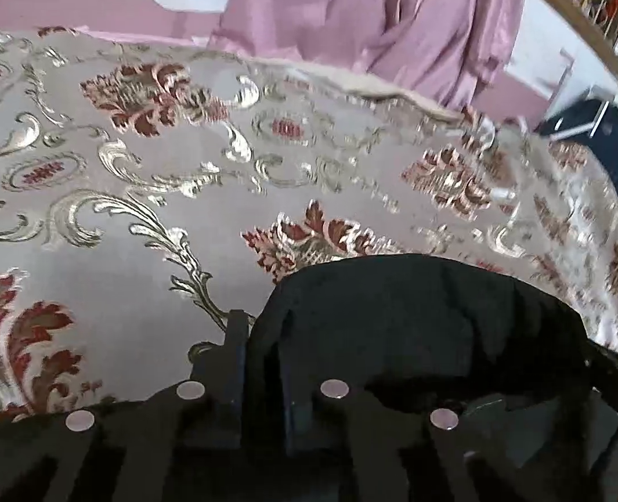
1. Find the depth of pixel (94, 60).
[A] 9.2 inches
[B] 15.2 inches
B
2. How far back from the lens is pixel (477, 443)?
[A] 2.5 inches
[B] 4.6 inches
A
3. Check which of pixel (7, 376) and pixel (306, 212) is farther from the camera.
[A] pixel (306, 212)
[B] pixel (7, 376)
A
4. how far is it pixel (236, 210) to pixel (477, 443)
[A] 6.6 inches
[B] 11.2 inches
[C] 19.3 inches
B
